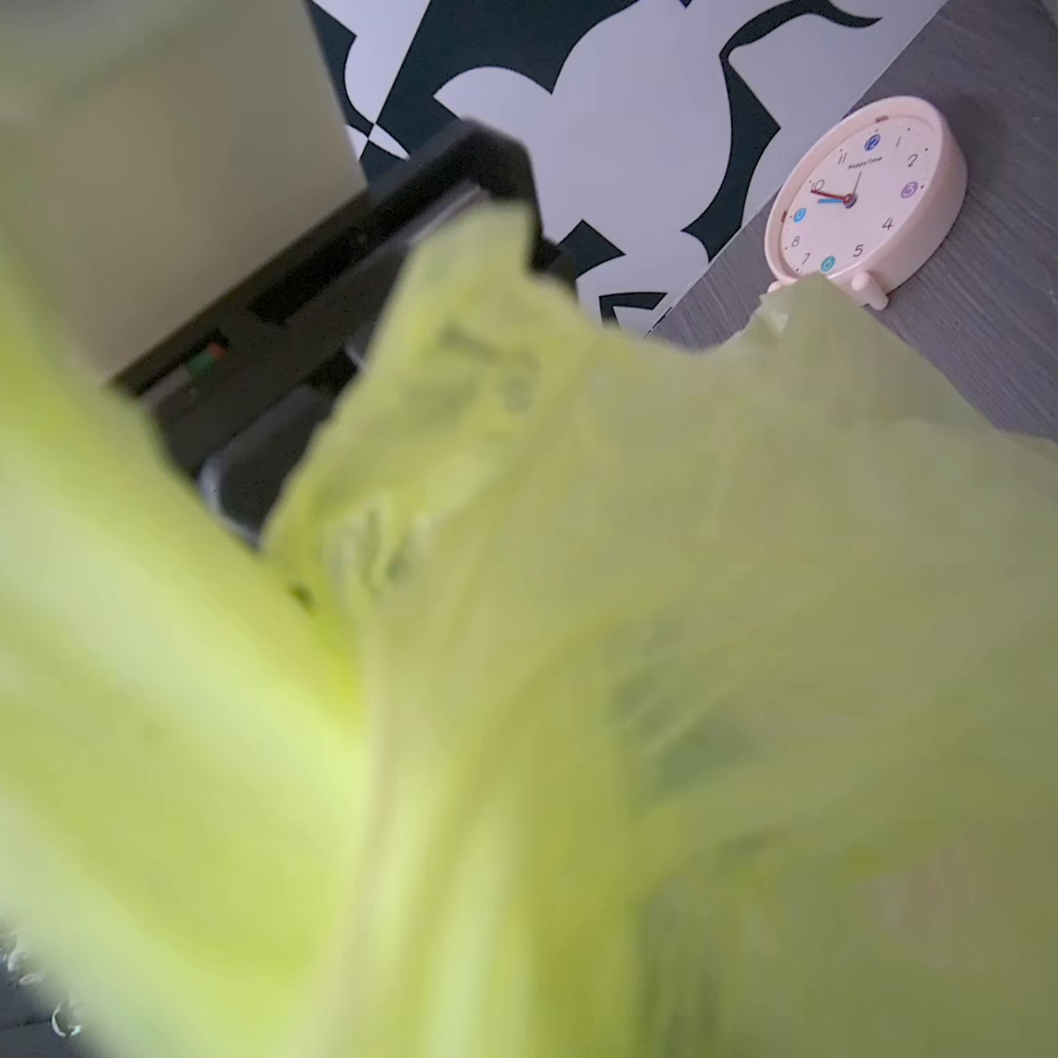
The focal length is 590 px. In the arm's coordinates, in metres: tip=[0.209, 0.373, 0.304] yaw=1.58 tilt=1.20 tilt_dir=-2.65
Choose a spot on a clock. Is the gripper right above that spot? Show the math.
Clock: pixel (869, 200)
Spot straight below the gripper: (568, 872)
Offset right in the picture ≈ 0.022 m
Offset up in the picture ≈ 0.371 m
Picture right, in the arm's axes = (cos(yaw), sin(yaw)) = (cos(1.58), sin(1.58)) = (-0.009, 1.000)
Picture up, in the arm's axes = (-sin(yaw), cos(yaw)) = (-1.000, -0.009)
Move = offset right × picture right + offset up × picture up = 0.022 × (-0.009, 1.000) + 0.371 × (-1.000, -0.009) = (-0.371, 0.019) m
Target = tip + move = (0.209, 0.373) + (-0.371, 0.019) = (-0.162, 0.392) m
Length of the move = √((-0.371)² + 0.019²) = 0.371 m
Lined up (within 0.02 m)? 0.371 ≥ 0.02, so no
